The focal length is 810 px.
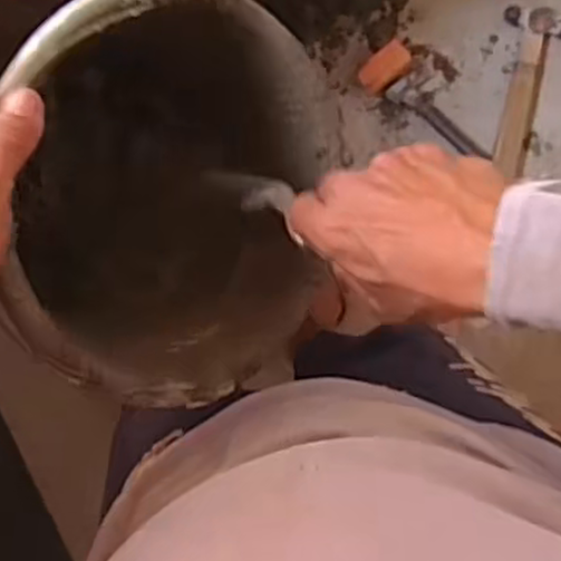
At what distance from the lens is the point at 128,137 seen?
22.68 inches

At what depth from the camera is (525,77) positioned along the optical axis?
1186mm

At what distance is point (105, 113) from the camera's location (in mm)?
569

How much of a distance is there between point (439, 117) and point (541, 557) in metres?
1.009

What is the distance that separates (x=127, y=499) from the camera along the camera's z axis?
0.452 metres

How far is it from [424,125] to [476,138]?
0.084m

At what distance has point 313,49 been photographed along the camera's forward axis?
47.09 inches

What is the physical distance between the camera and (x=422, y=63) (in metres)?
1.205

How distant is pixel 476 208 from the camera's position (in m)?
0.361

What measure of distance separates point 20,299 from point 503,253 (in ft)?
0.737

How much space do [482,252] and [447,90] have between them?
3.034 ft

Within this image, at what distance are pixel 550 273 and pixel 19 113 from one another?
24.2cm

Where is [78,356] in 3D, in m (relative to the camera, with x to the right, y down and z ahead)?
(-0.107, 0.040, 0.421)

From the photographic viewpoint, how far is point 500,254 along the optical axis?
1.143 feet

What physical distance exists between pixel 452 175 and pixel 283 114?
18.2cm

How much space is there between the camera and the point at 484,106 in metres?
1.224

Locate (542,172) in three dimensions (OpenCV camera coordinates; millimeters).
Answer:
(372, -159, 1203)

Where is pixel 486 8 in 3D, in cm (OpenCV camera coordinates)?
(30.1, -40.2, 120.0)
